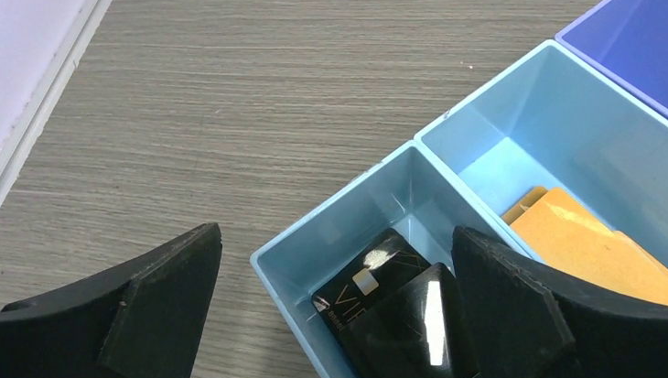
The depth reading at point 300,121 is 251mm.
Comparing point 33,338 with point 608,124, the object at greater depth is point 608,124.
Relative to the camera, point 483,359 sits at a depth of 118mm.
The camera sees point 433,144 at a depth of 165mm.
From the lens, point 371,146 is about 235mm away.
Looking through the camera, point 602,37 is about 187mm away.
